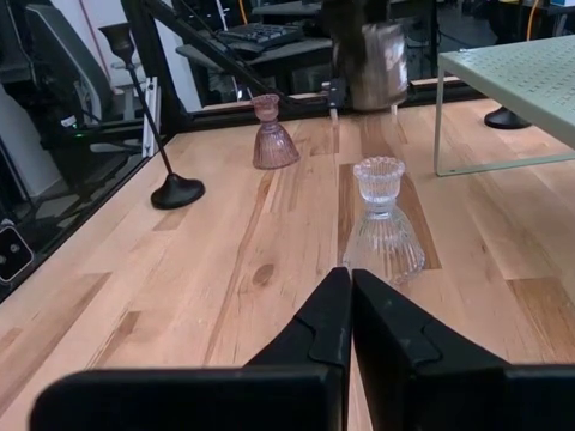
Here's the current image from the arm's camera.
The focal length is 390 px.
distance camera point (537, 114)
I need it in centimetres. 22.6 cm.
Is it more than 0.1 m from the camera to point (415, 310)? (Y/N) N.
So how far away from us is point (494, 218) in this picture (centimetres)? 36.9 cm.
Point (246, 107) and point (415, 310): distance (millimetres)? 771 mm.
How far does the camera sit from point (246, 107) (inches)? 31.5 in.
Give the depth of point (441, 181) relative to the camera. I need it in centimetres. 44.7 cm.
